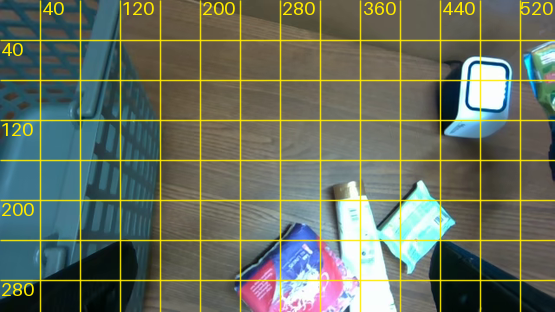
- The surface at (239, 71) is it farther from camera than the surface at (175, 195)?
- yes
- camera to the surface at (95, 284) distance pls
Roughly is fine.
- It's 8 cm away.
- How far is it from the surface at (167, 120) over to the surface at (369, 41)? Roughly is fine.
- Just about 43 cm.
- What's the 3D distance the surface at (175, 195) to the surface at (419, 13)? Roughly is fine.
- 53 cm
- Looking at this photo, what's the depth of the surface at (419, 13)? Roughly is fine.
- Somewhere near 50 cm.
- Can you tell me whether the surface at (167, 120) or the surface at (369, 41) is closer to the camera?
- The surface at (167, 120) is closer to the camera.
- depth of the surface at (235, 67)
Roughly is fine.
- Roughly 55 cm from the viewpoint.
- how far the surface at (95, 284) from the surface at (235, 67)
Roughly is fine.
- The distance is about 52 cm.
